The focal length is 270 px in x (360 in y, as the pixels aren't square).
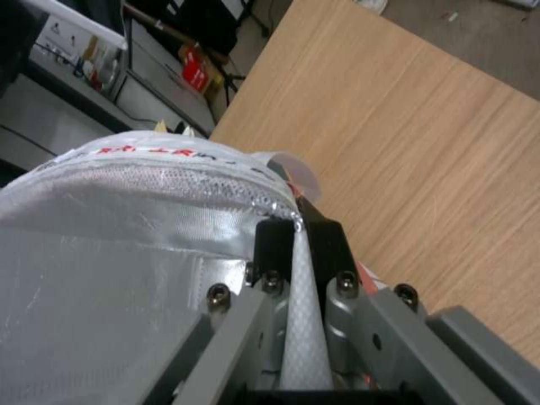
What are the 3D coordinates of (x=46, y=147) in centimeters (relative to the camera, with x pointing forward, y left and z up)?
(97.3, 81.0, 15.4)

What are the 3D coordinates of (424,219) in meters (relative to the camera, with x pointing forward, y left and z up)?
(0.288, -0.163, -0.013)

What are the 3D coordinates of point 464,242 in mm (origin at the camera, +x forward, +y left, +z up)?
(257, -184, -28)

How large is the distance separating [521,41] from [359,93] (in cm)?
96.2

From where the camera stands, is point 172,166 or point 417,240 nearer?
point 172,166

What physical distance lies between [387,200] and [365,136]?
8.1 cm

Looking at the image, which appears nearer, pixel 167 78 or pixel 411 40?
pixel 411 40

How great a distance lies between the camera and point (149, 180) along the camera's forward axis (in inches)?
4.99

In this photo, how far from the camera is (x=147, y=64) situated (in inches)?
72.84

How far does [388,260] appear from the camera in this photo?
0.303 metres

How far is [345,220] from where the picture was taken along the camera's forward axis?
1.167 ft

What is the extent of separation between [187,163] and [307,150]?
332 millimetres

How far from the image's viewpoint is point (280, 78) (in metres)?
0.555

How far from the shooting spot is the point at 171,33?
2.344 metres

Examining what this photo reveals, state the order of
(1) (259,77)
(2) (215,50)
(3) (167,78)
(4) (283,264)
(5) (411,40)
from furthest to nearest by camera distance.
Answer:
(2) (215,50) → (3) (167,78) → (1) (259,77) → (5) (411,40) → (4) (283,264)

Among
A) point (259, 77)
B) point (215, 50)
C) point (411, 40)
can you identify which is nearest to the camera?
point (411, 40)

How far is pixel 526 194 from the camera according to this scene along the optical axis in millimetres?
235

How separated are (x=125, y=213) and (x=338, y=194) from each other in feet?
0.934

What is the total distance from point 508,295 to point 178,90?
2106 mm

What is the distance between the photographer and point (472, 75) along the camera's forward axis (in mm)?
294

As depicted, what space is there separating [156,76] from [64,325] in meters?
1.939

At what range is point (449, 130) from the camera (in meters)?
0.295
